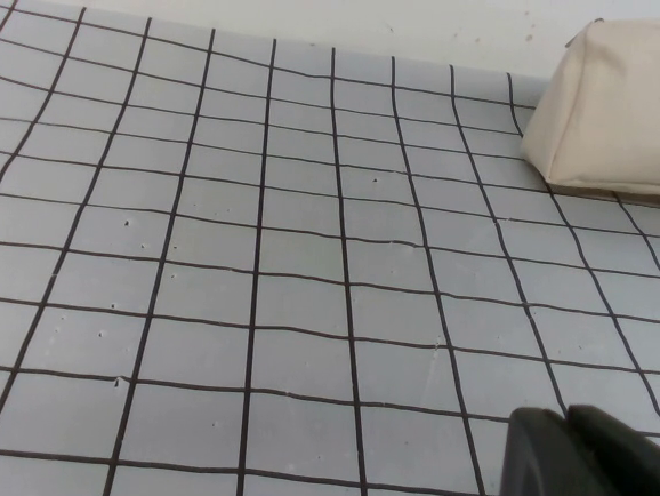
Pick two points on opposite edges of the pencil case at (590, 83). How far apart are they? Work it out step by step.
Physical size ~ 12.6 cm
Opposite edges: (590, 23), (590, 189)
Size in the image = 189 - 23 = 166 px
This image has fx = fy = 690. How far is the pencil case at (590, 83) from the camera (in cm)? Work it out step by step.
Distance = focal length * physical size / size in the image = 690 * 12.6 / 166 = 52.4 cm
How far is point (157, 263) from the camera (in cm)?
42.7
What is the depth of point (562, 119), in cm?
53.6
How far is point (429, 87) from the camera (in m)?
0.685
